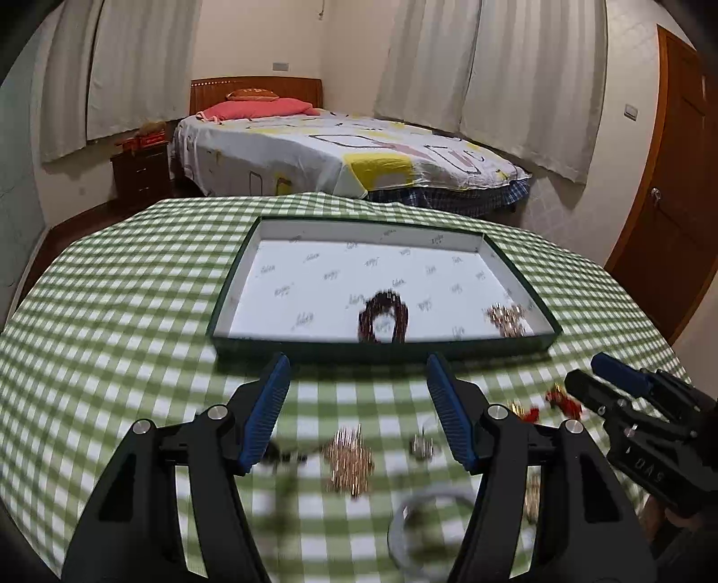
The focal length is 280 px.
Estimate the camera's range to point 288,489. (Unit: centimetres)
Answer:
13.3 cm
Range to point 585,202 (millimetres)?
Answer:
1177 mm
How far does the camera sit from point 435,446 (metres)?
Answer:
0.166 m
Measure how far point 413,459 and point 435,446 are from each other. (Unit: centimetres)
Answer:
2.0 cm
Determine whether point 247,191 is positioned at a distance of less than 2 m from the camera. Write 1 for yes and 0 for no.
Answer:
1
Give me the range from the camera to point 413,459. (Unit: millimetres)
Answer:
159 mm
